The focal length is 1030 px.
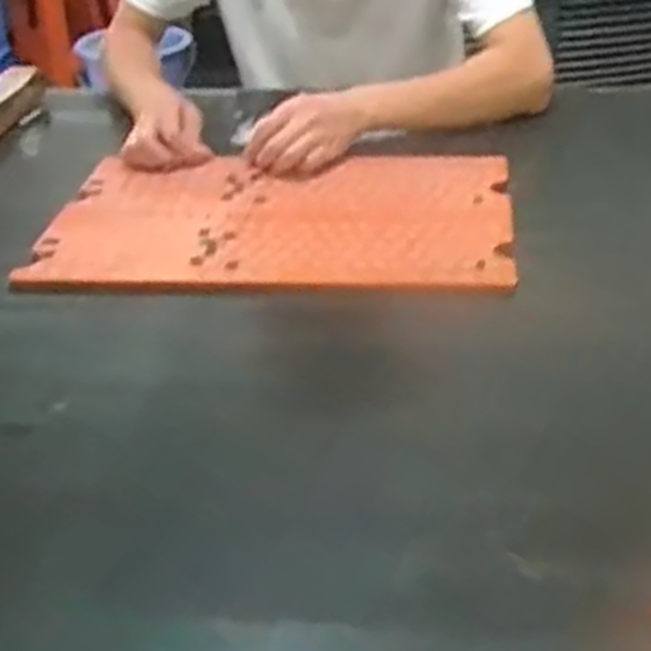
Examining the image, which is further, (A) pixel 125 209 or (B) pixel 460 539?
(A) pixel 125 209

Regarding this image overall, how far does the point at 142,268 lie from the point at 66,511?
268 millimetres

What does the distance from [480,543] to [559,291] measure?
1.132 feet

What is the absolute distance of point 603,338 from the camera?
0.894 meters

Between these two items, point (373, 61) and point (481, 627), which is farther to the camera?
point (373, 61)

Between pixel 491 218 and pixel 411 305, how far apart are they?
0.560 ft

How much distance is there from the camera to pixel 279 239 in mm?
965

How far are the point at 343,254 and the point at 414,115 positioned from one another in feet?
0.987

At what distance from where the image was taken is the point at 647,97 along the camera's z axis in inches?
51.85

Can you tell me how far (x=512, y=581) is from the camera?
22.78 inches

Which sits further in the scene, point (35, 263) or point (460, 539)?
point (35, 263)

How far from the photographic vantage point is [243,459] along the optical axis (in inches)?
31.45

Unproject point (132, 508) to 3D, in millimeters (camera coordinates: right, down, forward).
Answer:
(-138, 131, 750)

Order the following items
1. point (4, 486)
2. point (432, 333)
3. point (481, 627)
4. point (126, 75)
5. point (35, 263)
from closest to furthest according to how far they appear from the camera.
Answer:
point (481, 627) < point (4, 486) < point (432, 333) < point (35, 263) < point (126, 75)

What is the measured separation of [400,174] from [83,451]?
1.549 ft

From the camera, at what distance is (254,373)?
2.617 ft

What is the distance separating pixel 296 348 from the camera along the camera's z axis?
0.810 meters

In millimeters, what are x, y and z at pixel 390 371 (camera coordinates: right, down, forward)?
(54, 37, 842)

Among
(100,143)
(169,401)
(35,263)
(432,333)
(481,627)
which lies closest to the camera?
(481,627)

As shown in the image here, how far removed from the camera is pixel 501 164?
1.080 m

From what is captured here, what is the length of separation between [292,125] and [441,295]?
0.331 metres

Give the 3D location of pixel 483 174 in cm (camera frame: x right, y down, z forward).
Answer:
(16.4, -15.7, 105.6)

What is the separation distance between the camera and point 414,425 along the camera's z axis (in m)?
0.856
